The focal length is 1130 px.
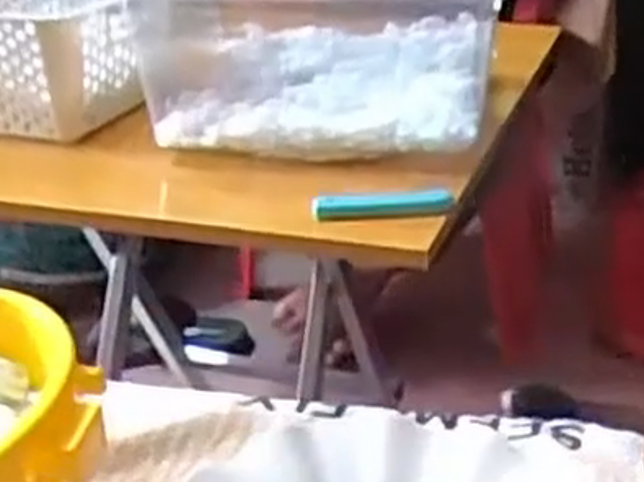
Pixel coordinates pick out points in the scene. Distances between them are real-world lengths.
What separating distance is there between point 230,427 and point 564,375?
1.038 m

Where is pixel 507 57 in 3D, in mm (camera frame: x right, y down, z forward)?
(192, -189, 1161)

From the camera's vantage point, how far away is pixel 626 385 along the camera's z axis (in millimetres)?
1543

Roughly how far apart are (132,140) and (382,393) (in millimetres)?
697

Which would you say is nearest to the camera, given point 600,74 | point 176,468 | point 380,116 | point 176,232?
point 176,468

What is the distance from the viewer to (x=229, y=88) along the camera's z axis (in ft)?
3.389

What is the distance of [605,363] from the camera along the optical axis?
154.4 centimetres

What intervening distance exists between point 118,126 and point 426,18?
305 mm

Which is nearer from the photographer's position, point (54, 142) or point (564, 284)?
point (54, 142)

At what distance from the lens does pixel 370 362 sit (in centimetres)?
154.2

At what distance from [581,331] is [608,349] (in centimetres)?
7.4

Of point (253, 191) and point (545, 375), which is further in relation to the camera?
point (545, 375)

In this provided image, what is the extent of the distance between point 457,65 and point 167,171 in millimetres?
309

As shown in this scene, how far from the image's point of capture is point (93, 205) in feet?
2.768

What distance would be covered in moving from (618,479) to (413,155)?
405 mm

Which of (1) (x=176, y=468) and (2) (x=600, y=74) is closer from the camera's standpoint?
(1) (x=176, y=468)

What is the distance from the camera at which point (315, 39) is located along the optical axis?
42.61 inches

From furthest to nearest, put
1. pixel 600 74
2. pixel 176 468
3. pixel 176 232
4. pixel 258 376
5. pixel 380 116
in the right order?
pixel 600 74 > pixel 258 376 > pixel 380 116 > pixel 176 232 > pixel 176 468

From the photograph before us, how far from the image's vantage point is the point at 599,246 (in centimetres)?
153.5

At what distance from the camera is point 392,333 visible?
64.33 inches

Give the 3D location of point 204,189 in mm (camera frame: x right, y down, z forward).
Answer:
(-90, -40, 873)

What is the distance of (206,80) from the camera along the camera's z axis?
1045mm

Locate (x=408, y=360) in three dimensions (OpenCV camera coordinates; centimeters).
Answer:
(12.2, 16.8, 160.3)
